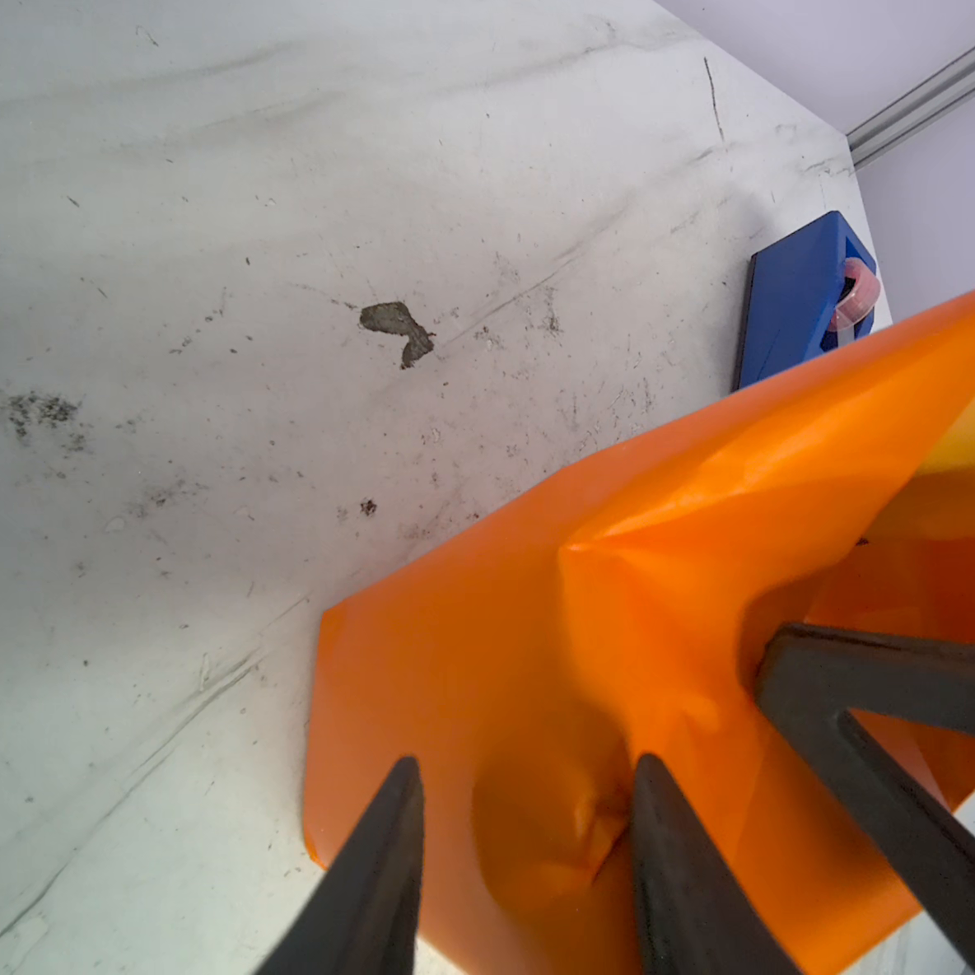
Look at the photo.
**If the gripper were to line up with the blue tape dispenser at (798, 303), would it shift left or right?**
Right

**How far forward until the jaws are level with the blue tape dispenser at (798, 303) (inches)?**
12.4 in

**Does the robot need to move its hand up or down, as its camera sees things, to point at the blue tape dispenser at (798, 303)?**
Up

